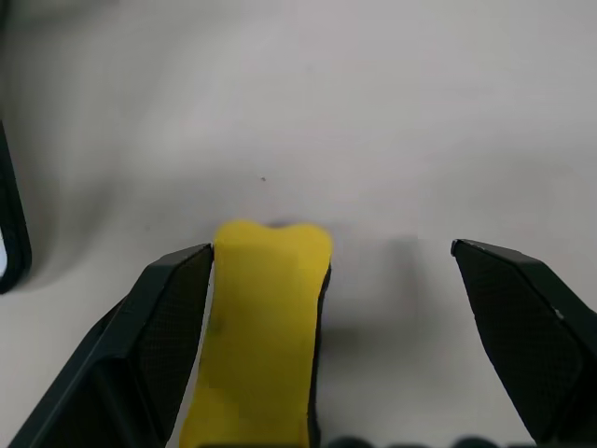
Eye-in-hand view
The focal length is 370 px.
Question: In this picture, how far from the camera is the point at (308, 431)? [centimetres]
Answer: 9.3

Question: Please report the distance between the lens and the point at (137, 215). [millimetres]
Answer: 122

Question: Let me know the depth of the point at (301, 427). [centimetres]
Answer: 8.4

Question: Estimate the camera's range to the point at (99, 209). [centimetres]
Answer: 12.2

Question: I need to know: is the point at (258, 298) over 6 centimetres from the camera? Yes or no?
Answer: yes

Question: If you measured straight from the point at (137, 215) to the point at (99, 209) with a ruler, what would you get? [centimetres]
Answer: 1.3

